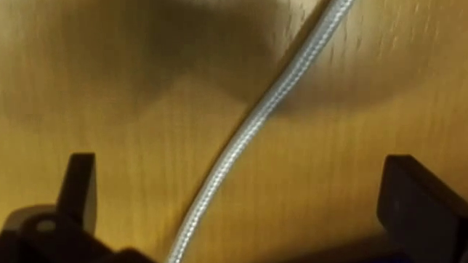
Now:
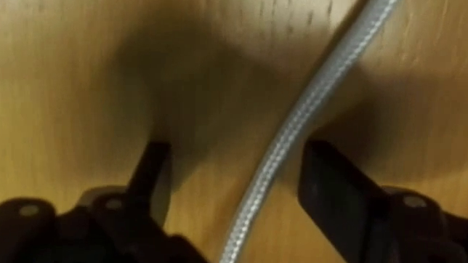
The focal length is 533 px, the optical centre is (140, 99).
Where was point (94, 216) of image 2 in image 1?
on the gripper
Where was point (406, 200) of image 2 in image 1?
on the gripper
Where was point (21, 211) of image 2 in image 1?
on the gripper
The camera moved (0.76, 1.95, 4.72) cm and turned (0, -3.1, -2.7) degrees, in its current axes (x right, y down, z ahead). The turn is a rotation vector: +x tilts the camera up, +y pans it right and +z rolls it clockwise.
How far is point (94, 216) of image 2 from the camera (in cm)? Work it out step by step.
Match in image 1: it moves with the camera, so can't triangulate
Depth ≈ 12.0 cm
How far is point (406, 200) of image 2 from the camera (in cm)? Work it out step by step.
Match in image 1: it moves with the camera, so can't triangulate
Depth ≈ 12.6 cm
